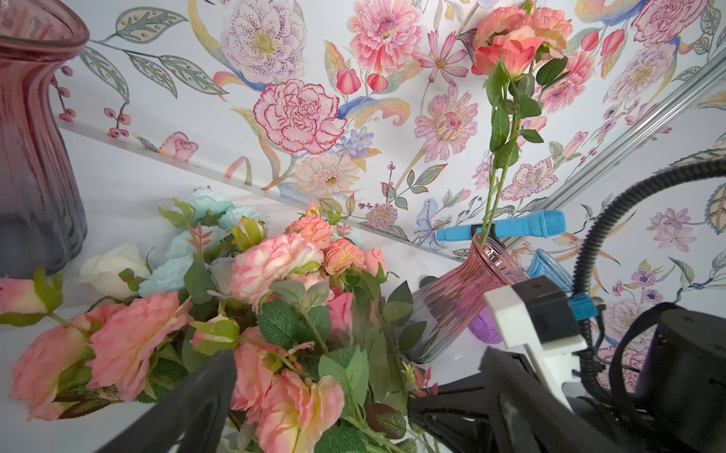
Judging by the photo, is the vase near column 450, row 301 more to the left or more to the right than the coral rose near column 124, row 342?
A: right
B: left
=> A
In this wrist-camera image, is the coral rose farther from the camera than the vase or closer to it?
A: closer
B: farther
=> A
